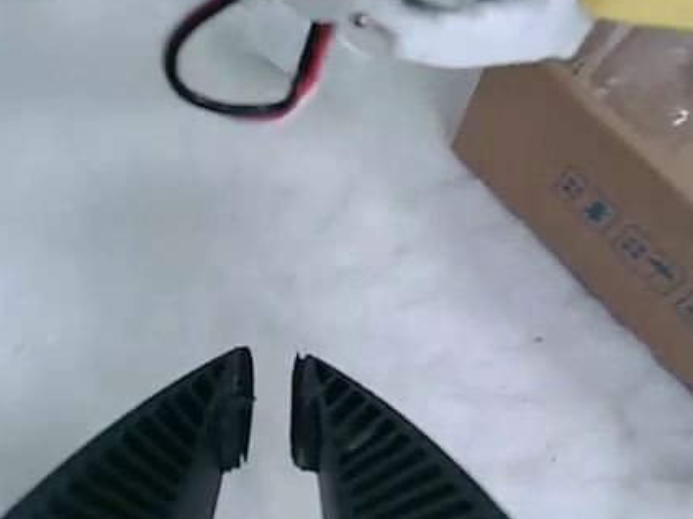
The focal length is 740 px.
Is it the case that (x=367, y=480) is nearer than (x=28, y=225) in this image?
Yes

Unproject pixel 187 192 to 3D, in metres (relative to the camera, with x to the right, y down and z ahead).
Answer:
(-0.050, -0.021, 0.232)

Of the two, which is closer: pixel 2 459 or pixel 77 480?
pixel 77 480

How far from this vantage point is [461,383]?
0.213 meters

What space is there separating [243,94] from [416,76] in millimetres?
63

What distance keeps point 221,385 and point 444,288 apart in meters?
0.115

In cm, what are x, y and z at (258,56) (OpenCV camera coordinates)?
(-3.2, -7.2, 26.6)

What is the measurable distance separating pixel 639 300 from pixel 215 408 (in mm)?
142

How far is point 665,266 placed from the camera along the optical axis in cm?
20.0

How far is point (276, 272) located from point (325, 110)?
67mm

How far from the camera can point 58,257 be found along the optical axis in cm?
21.4

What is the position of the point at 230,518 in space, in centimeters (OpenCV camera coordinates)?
(-3.0, 6.6, 18.5)

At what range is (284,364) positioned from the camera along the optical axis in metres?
0.208

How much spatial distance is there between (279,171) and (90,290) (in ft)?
0.235

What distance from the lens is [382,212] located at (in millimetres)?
239

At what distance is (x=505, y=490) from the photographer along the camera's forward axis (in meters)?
0.199

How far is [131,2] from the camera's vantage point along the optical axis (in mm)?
271

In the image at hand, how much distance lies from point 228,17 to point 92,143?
2.92 inches

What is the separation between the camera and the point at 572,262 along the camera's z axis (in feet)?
0.753

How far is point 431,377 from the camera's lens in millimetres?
213

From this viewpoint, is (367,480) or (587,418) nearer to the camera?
(367,480)
